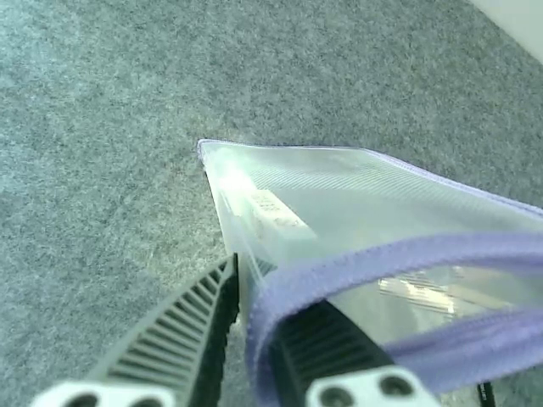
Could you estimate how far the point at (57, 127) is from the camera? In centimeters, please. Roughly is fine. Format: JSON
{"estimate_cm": 26}
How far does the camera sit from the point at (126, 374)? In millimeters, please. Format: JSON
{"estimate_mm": 82}
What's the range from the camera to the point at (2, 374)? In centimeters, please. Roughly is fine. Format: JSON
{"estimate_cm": 23}
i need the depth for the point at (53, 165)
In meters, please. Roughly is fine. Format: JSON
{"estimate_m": 0.25}
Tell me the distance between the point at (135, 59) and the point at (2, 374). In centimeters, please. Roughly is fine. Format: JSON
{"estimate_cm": 22}
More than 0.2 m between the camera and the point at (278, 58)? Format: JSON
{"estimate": true}
